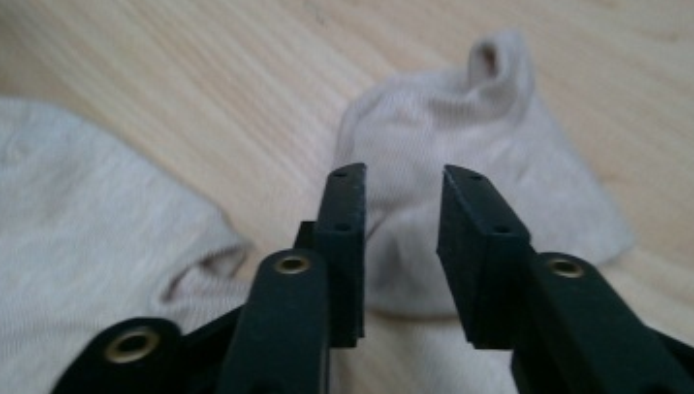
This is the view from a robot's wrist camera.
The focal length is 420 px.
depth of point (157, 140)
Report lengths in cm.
Close to 15.2 centimetres.

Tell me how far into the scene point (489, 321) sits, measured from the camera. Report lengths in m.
I'd say 0.075 metres.

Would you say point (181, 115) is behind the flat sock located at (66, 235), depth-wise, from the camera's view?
Yes.

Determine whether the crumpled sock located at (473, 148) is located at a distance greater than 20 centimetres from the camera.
No.

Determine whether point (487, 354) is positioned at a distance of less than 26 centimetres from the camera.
Yes.

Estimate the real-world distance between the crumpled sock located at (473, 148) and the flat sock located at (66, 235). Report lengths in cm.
They're about 13.1 centimetres apart.

